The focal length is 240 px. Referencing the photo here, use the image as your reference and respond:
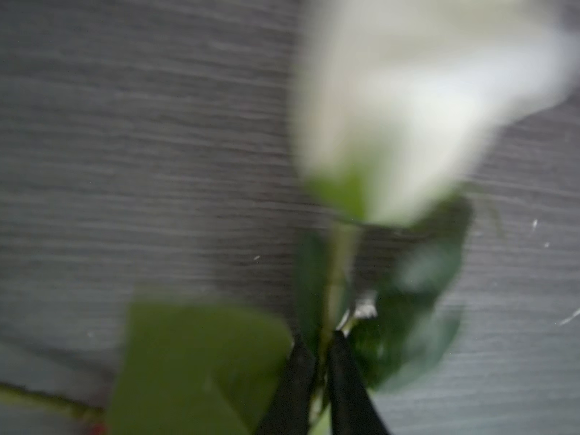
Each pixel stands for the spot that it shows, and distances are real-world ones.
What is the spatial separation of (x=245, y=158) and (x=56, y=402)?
0.112 metres

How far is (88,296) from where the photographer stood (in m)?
0.094

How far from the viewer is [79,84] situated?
77 mm

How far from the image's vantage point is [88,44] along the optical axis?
0.075 meters

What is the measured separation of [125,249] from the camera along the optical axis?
0.090 m

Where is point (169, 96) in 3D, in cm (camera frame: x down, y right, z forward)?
(-3.5, -3.6, 7.8)

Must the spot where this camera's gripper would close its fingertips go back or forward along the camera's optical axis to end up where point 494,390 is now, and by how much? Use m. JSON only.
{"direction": "forward", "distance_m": 0.019}

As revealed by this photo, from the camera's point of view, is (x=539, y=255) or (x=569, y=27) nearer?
(x=569, y=27)

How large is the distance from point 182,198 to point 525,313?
0.508 feet

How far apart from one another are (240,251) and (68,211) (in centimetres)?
5.4

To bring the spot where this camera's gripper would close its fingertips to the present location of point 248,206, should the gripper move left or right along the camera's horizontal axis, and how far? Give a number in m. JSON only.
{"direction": "left", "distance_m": 0.025}

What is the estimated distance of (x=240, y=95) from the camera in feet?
0.256

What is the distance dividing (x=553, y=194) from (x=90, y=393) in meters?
0.198

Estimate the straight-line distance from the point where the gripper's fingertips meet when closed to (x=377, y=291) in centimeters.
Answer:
3.2

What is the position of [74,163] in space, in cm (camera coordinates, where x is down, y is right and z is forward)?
(-1.6, -6.5, 8.3)

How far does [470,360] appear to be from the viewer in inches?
4.29

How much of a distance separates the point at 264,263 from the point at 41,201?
7.2 centimetres

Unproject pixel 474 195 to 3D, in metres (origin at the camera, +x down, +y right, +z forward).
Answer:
(-0.008, 0.073, 0.088)

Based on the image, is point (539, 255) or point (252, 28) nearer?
point (252, 28)

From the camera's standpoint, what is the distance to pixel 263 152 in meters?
0.082

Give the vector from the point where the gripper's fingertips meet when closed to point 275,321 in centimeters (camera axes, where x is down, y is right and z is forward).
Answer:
(-0.9, -1.6, 0.3)

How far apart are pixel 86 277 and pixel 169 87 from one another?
0.218 ft

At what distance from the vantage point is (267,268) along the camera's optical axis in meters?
0.093

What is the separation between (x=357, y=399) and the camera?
62mm

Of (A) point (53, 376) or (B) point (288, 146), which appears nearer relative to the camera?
(B) point (288, 146)
